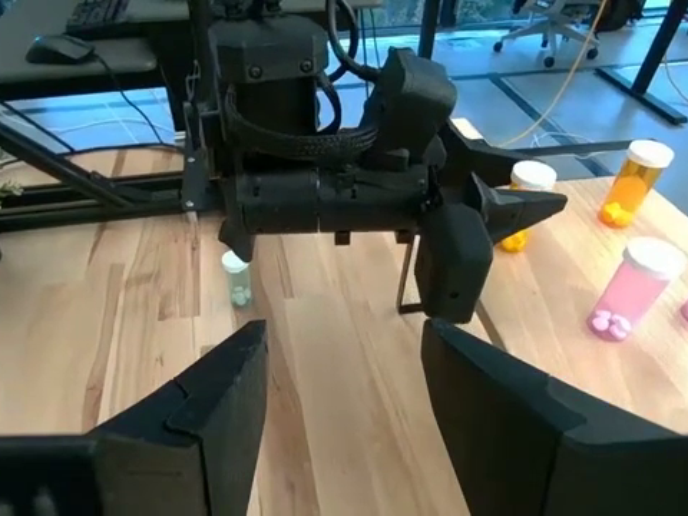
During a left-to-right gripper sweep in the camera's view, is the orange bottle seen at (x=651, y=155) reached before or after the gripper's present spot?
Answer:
after
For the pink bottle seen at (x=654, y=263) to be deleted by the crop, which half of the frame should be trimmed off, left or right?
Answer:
right
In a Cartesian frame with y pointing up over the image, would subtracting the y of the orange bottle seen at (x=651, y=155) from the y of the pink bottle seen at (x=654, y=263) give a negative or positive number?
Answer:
negative
